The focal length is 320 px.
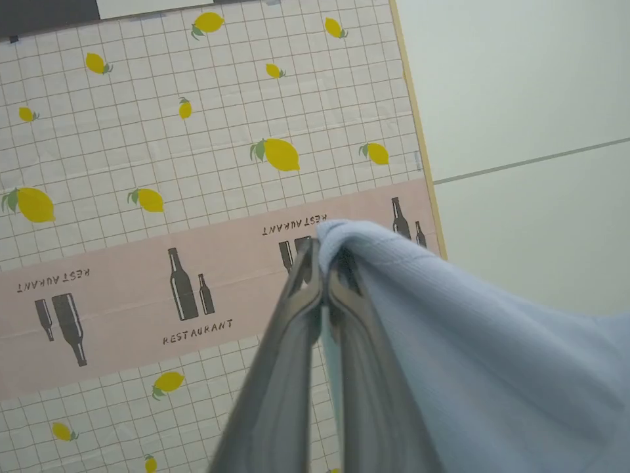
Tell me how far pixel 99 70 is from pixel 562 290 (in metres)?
1.555

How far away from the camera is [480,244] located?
3.509 ft

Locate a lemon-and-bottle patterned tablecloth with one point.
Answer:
(154, 198)

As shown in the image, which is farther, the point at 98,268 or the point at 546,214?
the point at 546,214

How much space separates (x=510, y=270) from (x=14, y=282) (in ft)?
4.618

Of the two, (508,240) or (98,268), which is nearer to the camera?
(98,268)

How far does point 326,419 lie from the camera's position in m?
0.811

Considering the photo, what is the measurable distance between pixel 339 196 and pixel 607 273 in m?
1.111

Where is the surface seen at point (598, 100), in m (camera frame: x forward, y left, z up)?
(1.132, -1.049, 0.504)

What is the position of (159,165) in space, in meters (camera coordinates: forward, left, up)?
(0.727, 0.361, 0.166)

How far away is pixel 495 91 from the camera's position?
1.058 metres

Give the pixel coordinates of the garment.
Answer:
[515, 368]

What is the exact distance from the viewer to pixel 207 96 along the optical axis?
736 mm

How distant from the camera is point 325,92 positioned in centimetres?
78.5

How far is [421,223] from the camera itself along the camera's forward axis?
2.784 ft

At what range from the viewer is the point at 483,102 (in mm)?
1053

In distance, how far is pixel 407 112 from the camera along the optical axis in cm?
82.5

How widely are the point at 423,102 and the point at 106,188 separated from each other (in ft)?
3.067

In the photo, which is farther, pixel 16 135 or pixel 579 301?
pixel 579 301
